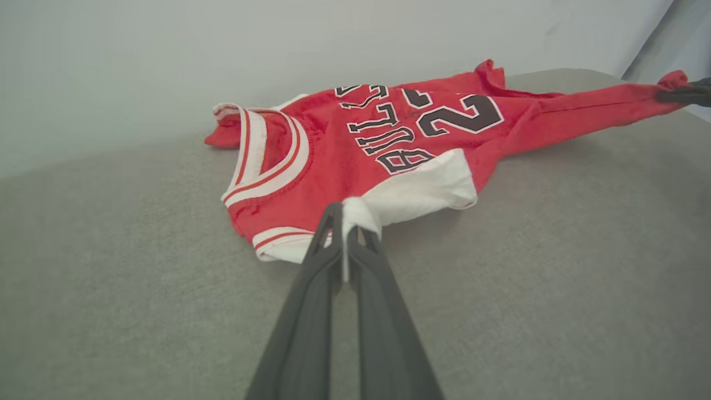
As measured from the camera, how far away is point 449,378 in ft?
0.551

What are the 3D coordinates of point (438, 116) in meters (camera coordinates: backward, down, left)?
(-0.317, -0.097, -0.097)

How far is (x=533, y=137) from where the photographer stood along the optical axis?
28.5 centimetres

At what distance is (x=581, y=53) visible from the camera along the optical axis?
2.390ft

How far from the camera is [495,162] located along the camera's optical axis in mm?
284

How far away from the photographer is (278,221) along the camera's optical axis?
218 millimetres

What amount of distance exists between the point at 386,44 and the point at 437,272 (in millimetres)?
469

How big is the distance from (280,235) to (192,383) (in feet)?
0.325

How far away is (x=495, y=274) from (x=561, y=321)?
51mm

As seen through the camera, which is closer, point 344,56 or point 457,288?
point 457,288

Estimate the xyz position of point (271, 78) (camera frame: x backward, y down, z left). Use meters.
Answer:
(-0.489, -0.218, 0.150)

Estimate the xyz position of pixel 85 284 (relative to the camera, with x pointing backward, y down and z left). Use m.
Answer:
(-0.197, 0.062, 0.198)

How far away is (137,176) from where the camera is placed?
281 mm

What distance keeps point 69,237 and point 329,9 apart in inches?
17.98

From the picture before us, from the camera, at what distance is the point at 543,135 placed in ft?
0.925

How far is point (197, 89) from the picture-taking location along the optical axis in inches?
17.98

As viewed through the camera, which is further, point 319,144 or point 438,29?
point 438,29

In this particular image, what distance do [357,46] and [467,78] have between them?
22.4 cm

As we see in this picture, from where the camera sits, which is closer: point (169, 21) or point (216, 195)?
point (216, 195)

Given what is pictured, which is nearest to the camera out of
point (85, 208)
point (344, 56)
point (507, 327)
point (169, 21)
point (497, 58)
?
point (507, 327)

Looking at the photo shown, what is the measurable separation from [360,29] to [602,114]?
15.50 inches

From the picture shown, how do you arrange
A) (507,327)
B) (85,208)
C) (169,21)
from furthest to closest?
(169,21), (85,208), (507,327)

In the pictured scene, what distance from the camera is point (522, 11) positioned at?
57.0cm
